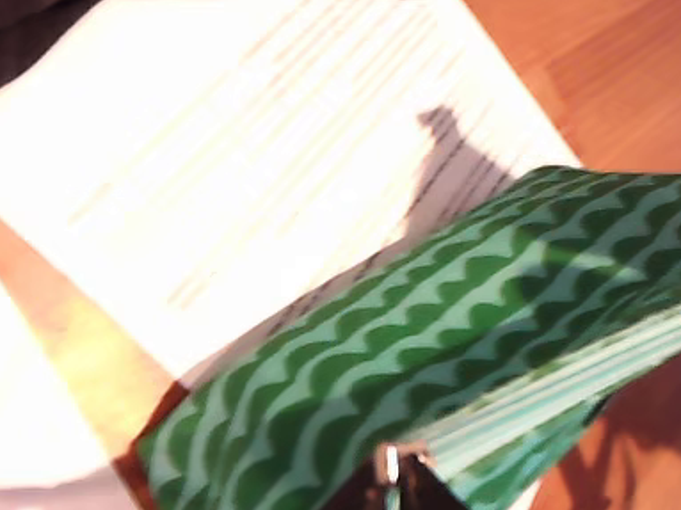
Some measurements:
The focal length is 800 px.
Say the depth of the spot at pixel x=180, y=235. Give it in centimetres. 26.6 centimetres or so.
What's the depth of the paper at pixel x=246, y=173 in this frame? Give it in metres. The paper at pixel x=246, y=173 sits about 0.284 metres away.
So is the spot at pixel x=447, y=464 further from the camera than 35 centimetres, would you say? Nope
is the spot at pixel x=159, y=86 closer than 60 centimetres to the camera Yep
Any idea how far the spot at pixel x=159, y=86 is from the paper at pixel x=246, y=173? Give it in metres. I'd say 0.040 metres.
